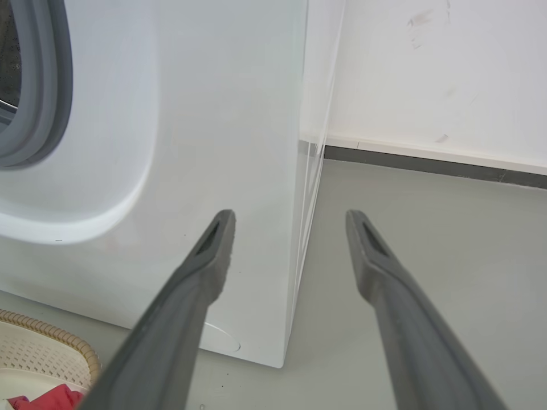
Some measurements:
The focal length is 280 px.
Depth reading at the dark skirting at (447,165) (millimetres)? 745
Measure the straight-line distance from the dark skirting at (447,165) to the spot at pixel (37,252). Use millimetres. 869
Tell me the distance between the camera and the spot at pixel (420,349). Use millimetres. 60
